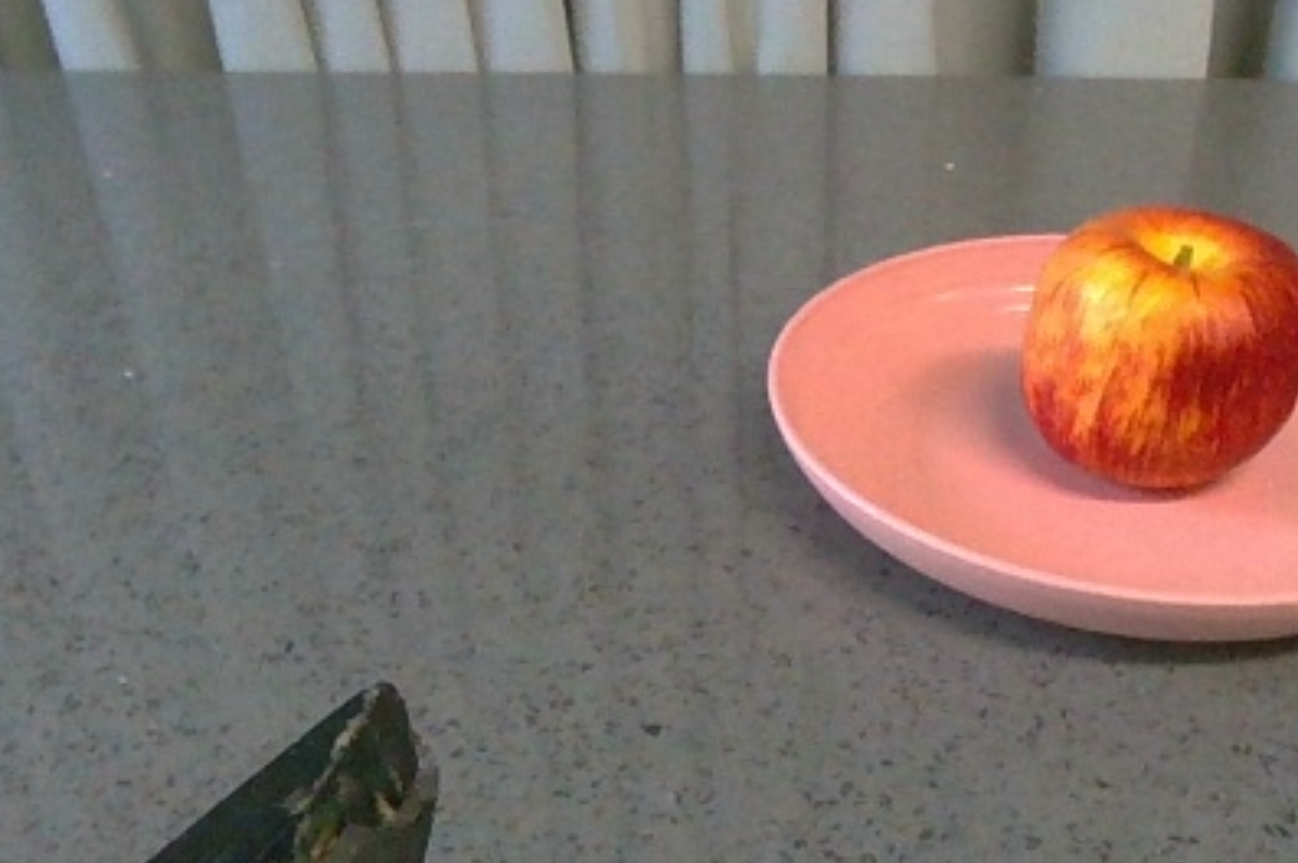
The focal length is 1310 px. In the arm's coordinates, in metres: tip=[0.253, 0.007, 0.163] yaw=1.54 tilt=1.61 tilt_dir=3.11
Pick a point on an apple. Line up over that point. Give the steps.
Apple: pixel (1172, 341)
Where the gripper would land: below the image
Error right in the image ≈ 0.074 m
Error up in the image ≈ 0.194 m
Image right, in the arm's axes = (cos(yaw), sin(yaw)) = (cos(1.54), sin(1.54)) = (0.031, 1.000)
Image up, in the arm's axes = (-sin(yaw), cos(yaw)) = (-1.000, 0.031)
Move = error right × image right + error up × image up = 0.074 × (0.031, 1.000) + 0.194 × (-1.000, 0.031) = (-0.192, 0.080) m
New position = tip + move = (0.253, 0.007) + (-0.192, 0.080) = (0.061, 0.087) m
Length of the move = √((-0.192)² + 0.080²) = 0.208 m
Lined up before moving (within 0.02 m)? 0.208 ≥ 0.02, so no
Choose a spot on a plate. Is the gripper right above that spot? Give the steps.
Plate: pixel (907, 390)
Where the gripper would land: below the image
Error right in the image ≈ 0.019 m
Error up in the image ≈ 0.256 m
Image right, in the arm's axes = (cos(yaw), sin(yaw)) = (cos(1.54), sin(1.54)) = (0.031, 1.000)
Image up, in the arm's axes = (-sin(yaw), cos(yaw)) = (-1.000, 0.031)
Move = error right × image right + error up × image up = 0.019 × (0.031, 1.000) + 0.256 × (-1.000, 0.031) = (-0.255, 0.027) m
New position = tip + move = (0.253, 0.007) + (-0.255, 0.027) = (-0.002, 0.034) m
Length of the move = √((-0.255)² + 0.027²) = 0.256 m
Lined up (within 0.02 m)? 0.256 ≥ 0.02, so no
